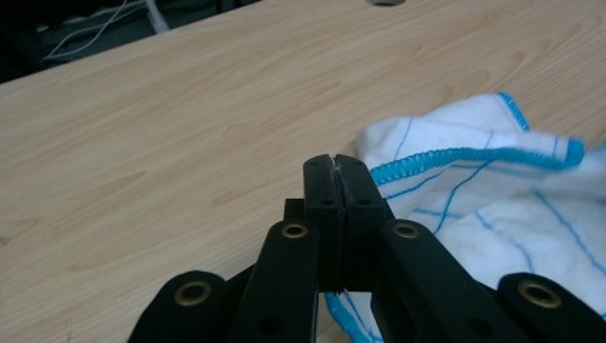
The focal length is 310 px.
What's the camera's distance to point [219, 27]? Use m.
0.351 m
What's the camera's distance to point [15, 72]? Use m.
1.212 m
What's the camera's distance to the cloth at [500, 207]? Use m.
0.189 m
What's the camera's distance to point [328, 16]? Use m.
0.351 m
